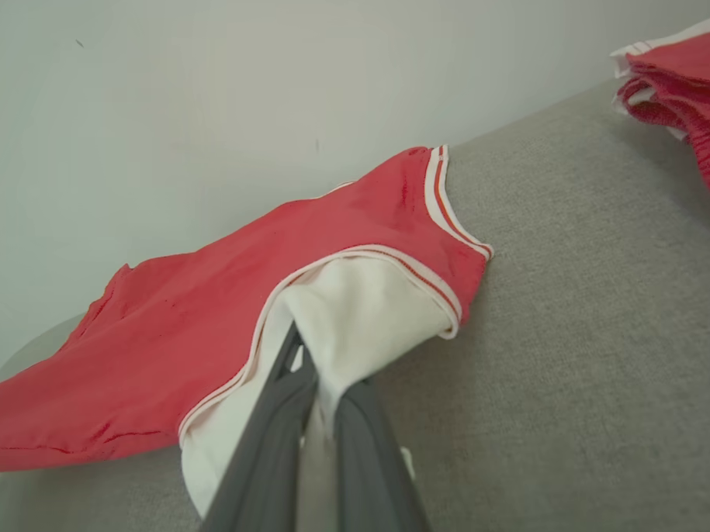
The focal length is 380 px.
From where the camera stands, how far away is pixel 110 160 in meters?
0.510

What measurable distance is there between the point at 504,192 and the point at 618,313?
105mm

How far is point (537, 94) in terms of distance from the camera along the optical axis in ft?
1.506

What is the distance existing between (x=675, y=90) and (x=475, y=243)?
0.110 m

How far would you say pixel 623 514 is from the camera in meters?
0.123

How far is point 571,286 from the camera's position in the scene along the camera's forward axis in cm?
18.2

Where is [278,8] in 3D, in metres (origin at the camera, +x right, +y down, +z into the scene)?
(-0.081, -0.272, 0.392)

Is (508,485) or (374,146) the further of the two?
(374,146)

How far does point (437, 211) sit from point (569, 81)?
0.321m

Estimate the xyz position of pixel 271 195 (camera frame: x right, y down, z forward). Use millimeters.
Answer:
(-124, -104, 556)

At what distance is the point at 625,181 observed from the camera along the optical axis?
209 millimetres

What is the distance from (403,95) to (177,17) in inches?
10.52

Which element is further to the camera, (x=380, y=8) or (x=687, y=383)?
(x=380, y=8)

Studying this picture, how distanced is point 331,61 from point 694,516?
1.507 feet

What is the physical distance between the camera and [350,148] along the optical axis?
50.7 centimetres

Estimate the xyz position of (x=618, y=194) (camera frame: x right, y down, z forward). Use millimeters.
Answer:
(136, -37, 206)

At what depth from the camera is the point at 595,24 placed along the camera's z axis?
0.405 meters

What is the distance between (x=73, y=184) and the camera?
1.739ft

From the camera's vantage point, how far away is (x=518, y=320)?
0.181m

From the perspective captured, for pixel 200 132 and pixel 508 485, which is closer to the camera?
pixel 508 485

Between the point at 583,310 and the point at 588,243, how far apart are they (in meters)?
0.039
